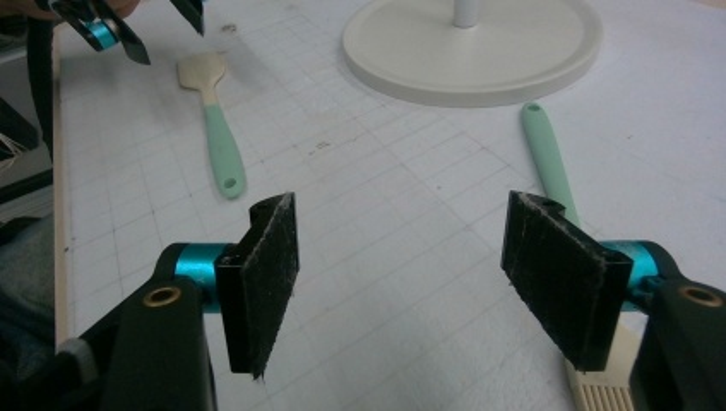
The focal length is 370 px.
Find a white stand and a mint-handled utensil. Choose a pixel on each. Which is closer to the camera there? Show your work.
White stand: at (497, 55), depth: about 27.0 cm
Mint-handled utensil: at (201, 69), depth: about 33.4 cm
Depths: 27.0 < 33.4
Answer: white stand
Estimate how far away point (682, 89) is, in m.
0.237
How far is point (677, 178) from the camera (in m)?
0.190
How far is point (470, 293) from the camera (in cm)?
16.3
